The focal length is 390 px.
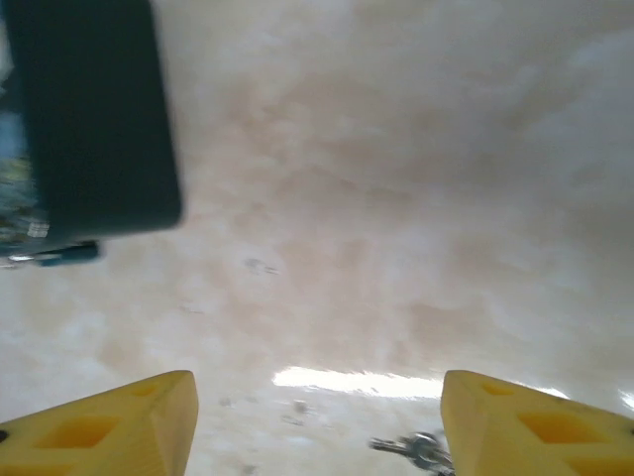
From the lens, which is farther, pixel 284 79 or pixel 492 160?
pixel 284 79

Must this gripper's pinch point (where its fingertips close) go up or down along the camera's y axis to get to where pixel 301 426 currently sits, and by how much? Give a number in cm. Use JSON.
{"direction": "down", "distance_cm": 5.4}

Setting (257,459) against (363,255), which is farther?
(257,459)

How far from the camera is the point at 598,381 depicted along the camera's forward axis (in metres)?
0.133

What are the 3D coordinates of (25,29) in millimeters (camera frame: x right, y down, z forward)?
(-104, -76, 138)

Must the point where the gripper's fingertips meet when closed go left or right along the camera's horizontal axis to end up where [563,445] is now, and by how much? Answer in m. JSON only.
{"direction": "right", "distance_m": 0.037}

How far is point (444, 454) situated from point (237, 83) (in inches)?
7.35

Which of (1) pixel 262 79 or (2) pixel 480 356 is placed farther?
(1) pixel 262 79

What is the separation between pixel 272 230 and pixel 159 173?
0.063 m

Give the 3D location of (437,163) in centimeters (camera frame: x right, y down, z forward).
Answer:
(4.6, -3.0, 14.8)

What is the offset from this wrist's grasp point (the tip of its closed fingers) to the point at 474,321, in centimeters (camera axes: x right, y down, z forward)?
(5.9, -0.5, 5.6)

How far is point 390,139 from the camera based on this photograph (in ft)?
0.507

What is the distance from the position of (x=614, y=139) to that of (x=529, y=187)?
2.8 centimetres

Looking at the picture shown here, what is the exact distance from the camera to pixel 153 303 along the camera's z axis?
0.734ft

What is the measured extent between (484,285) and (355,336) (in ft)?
0.192

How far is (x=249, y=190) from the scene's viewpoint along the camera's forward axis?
18.6 cm

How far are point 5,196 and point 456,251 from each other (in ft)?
0.561

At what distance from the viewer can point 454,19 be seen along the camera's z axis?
5.51 inches

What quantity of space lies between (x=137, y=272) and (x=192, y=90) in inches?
4.23

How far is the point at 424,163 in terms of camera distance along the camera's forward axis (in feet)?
0.493

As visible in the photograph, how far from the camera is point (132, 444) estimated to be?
0.064 m

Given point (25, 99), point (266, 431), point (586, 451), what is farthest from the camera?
point (266, 431)

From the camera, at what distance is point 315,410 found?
0.184 meters

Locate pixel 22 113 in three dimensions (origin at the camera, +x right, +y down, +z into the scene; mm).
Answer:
(-104, -45, 135)

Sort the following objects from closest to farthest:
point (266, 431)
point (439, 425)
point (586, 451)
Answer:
point (586, 451), point (439, 425), point (266, 431)

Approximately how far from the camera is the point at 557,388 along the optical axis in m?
0.139

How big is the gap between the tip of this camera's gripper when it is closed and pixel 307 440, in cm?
11.2
